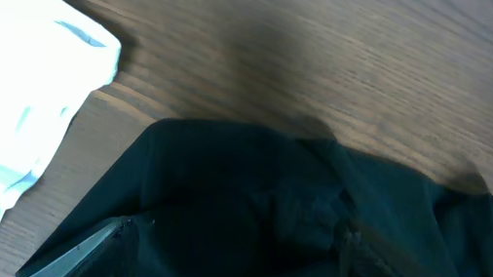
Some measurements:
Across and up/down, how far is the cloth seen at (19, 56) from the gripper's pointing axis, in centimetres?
left: 13.3 and up: 2.3

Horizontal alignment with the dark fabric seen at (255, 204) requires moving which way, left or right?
right

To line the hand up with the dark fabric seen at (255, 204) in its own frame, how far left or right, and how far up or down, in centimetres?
right: 1.5 and down: 7.8

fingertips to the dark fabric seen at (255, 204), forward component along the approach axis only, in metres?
0.103

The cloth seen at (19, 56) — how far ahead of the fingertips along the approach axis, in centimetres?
12.1

